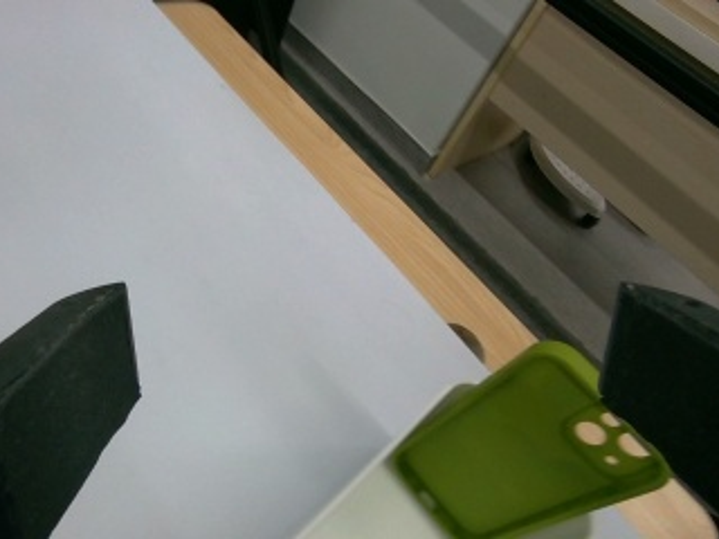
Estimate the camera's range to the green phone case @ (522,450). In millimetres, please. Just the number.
258
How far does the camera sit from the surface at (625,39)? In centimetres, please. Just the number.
87.9
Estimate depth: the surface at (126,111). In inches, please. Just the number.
16.8
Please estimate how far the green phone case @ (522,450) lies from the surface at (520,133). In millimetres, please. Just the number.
1941
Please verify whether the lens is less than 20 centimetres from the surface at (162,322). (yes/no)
no
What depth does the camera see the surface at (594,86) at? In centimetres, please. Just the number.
126.1
